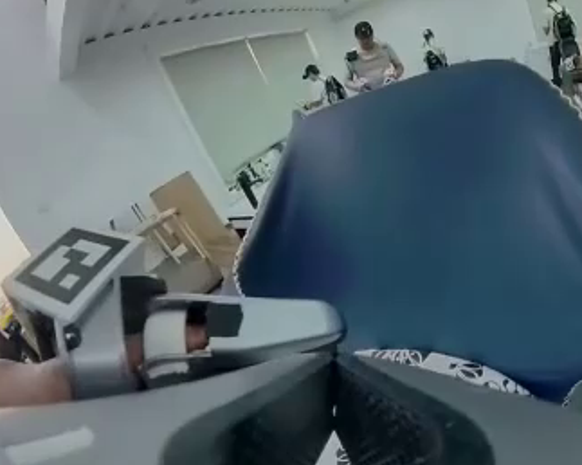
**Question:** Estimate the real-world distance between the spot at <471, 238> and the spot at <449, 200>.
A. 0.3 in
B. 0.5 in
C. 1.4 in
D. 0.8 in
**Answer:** C

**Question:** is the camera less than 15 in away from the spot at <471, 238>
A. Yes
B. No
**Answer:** A

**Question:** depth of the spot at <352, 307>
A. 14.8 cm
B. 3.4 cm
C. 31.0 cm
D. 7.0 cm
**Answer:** C

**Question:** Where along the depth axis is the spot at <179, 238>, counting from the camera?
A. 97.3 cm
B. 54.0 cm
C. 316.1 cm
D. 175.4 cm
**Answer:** C

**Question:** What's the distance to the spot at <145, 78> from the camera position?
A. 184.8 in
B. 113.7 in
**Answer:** B

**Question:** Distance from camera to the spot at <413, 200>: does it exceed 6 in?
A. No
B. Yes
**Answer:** B

